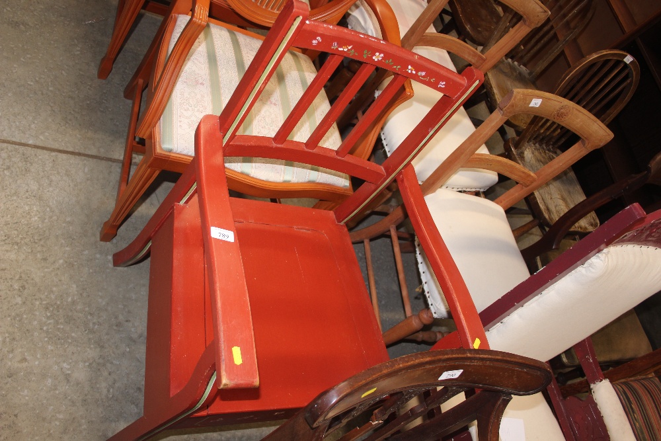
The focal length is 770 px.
[INFO] the chair leg at [129, 198] - width: 0.04 m
[INFO] the wooden chair arm at [223, 264] width (real): 0.06 m
[INFO] the floral patterned cushion at [266, 114] or the wooden chair arm at [223, 264] in front: The wooden chair arm
[INFO] length of the wooden chair arm at [223, 264]: 0.47 m
[INFO] distance between the wooden chair arm at [223, 264] and the floral patterned cushion at [266, 114]: 0.59 m
[INFO] the floral patterned cushion at [266, 114] span: 0.51 m
